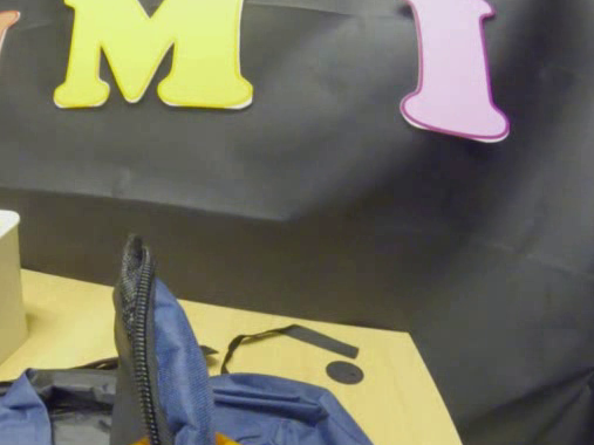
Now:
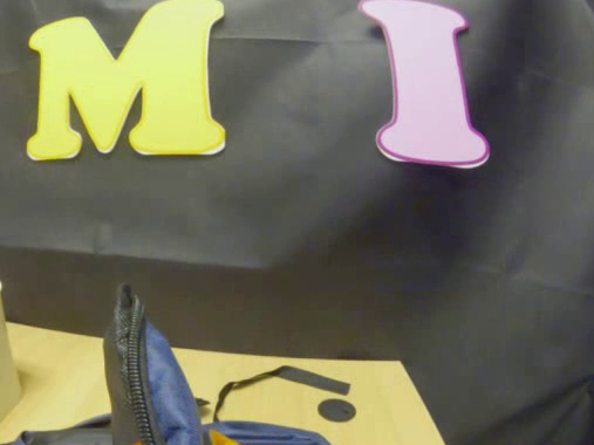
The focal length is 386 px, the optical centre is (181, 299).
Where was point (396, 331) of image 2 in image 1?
[407, 300]
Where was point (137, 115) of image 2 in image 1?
[167, 68]
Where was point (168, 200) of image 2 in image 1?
[191, 151]
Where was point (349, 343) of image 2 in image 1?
[360, 308]
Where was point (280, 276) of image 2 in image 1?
[297, 233]
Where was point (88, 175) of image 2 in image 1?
[113, 123]
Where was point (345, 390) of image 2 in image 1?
[353, 354]
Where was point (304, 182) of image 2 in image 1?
[327, 141]
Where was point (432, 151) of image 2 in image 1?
[455, 123]
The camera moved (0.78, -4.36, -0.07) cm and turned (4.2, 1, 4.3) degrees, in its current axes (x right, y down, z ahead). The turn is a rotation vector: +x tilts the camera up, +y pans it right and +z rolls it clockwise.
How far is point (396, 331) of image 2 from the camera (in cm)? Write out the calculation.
In image 1: (407, 300)
Lens distortion: too large to triangulate
Depth ≈ 54.4 cm
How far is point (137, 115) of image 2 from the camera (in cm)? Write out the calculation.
In image 1: (167, 68)
Lens distortion: too large to triangulate
Depth ≈ 51.9 cm
